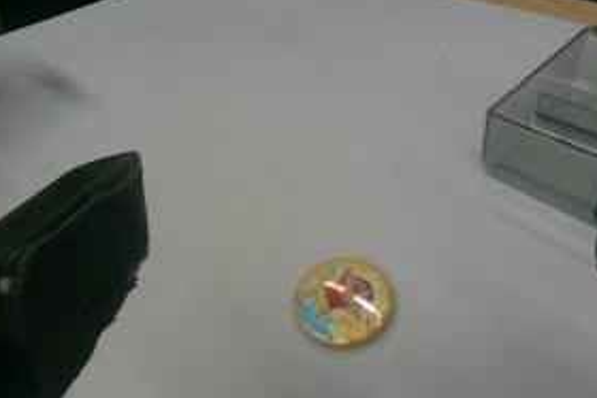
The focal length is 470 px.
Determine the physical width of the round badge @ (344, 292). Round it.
4 cm.
